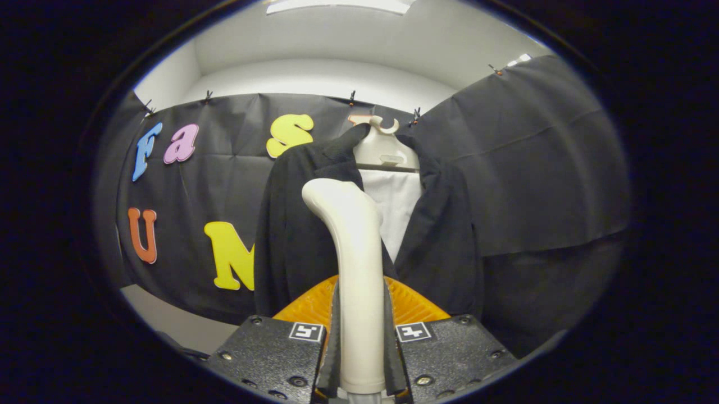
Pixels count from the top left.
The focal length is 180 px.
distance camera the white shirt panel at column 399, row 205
It's about 290 mm away.
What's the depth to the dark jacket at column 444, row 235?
Approximately 290 mm.
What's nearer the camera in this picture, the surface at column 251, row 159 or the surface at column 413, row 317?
The surface at column 413, row 317 is closer.
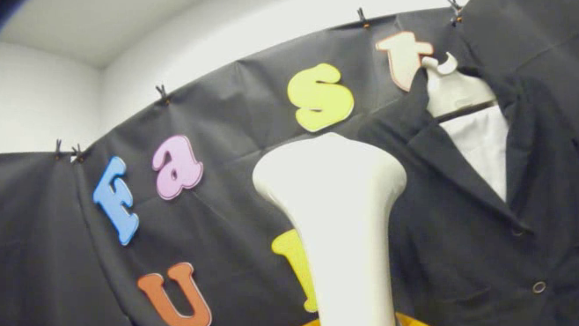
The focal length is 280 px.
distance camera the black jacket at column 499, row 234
It's about 328 mm away.
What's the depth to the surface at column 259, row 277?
Approximately 760 mm.
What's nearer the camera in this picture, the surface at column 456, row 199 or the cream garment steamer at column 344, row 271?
The cream garment steamer at column 344, row 271 is closer.
